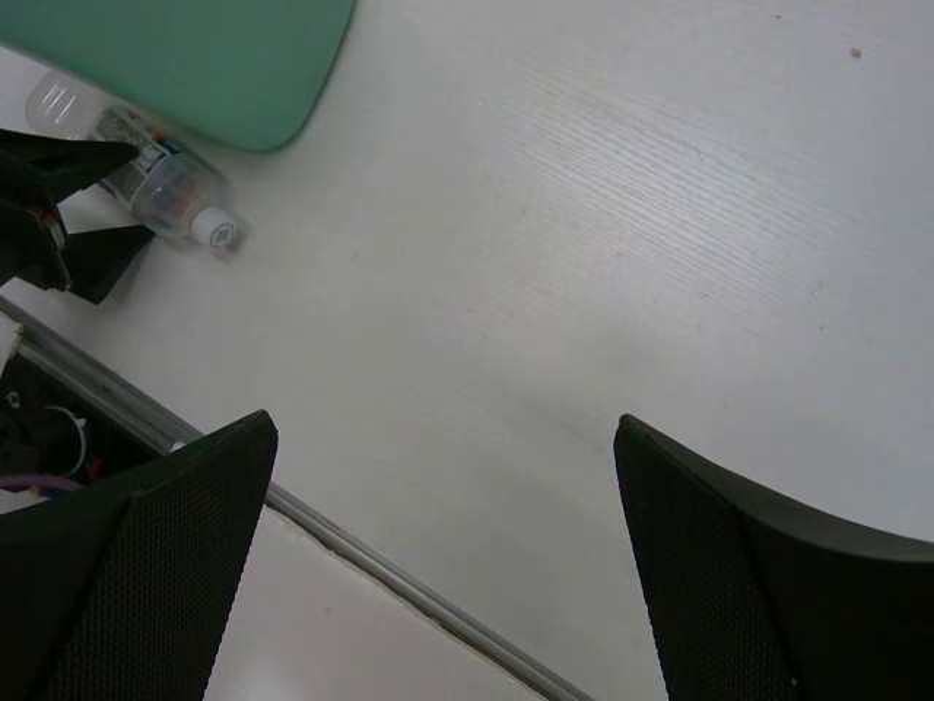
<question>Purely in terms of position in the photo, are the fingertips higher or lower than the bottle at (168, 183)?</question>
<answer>lower</answer>
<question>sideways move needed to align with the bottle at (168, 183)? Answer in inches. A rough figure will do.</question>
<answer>9 in to the left</answer>
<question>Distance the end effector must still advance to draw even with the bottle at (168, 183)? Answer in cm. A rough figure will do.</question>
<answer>about 30 cm</answer>
